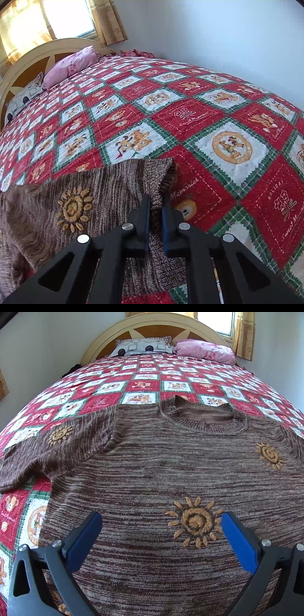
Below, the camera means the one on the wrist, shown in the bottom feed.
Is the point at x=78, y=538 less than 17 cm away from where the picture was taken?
Yep.
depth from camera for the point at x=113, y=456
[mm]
178 mm.
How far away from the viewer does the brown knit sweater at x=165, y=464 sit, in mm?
167 mm.
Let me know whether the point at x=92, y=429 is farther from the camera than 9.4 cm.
Yep.
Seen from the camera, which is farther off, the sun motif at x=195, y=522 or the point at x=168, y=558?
The sun motif at x=195, y=522.
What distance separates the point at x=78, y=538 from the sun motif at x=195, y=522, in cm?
10.0 cm.
